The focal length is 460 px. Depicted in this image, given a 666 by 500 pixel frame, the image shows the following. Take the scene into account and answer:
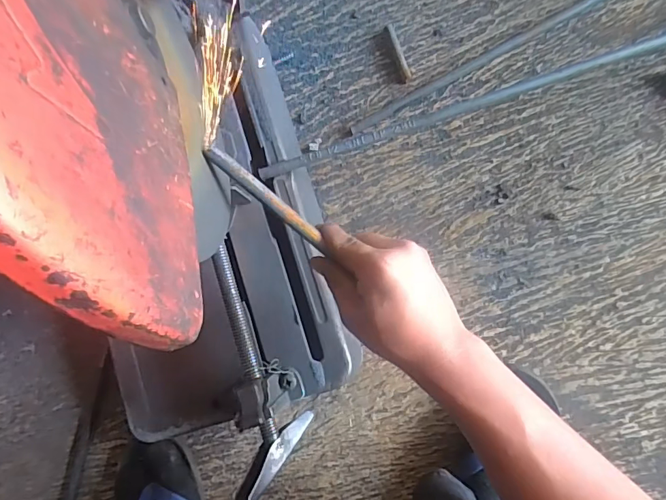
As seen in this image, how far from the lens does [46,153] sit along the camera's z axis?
138 millimetres

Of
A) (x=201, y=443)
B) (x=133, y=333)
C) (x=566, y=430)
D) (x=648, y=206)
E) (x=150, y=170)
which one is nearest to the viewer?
(x=133, y=333)

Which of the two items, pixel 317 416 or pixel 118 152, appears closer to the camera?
pixel 118 152

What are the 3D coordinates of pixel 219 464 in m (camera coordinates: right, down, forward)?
(-0.135, 0.255, 0.547)

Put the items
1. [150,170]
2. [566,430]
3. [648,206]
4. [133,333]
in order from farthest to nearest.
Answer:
[648,206]
[566,430]
[150,170]
[133,333]

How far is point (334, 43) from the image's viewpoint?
563 millimetres

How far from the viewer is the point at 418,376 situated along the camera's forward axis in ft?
1.020

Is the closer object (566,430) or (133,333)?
(133,333)

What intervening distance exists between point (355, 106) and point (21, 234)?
47.3 centimetres

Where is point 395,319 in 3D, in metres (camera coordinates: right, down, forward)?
(0.042, 0.046, 0.306)

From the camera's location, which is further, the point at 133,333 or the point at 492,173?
the point at 492,173

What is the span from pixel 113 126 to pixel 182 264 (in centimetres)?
6.0

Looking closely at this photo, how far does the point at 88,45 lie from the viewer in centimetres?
17.3

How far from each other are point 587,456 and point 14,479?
2.139 ft

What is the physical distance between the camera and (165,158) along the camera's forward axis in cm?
20.6

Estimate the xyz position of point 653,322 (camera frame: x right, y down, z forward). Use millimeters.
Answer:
(345, 78, 495)

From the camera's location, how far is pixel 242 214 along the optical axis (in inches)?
19.18

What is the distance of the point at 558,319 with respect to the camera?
509 mm

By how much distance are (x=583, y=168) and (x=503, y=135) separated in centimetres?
9.5

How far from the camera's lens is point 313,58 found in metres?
0.565

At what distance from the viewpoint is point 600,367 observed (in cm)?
50.2

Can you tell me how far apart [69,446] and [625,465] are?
648 mm

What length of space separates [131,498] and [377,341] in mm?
398
